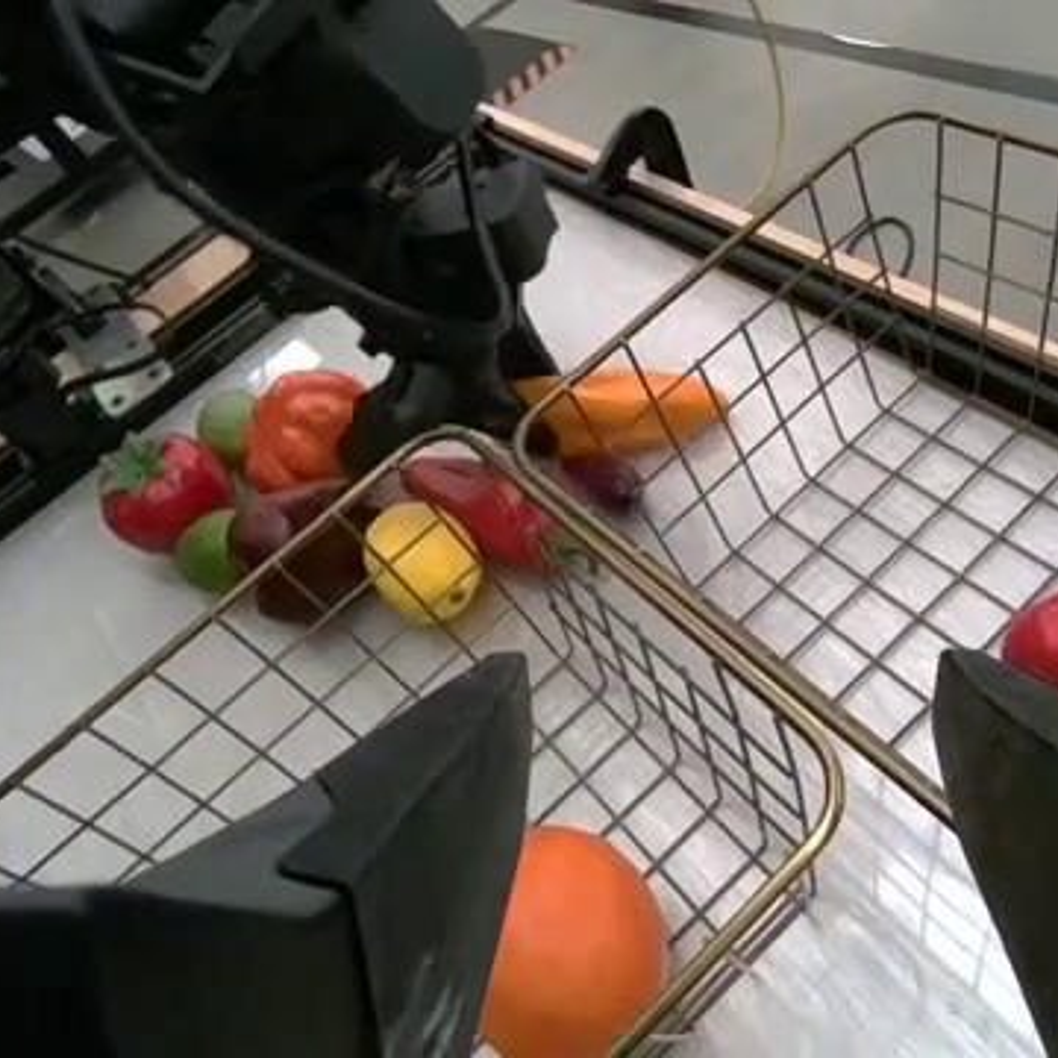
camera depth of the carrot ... 48 cm
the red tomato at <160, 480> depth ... 53 cm
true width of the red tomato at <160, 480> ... 7 cm
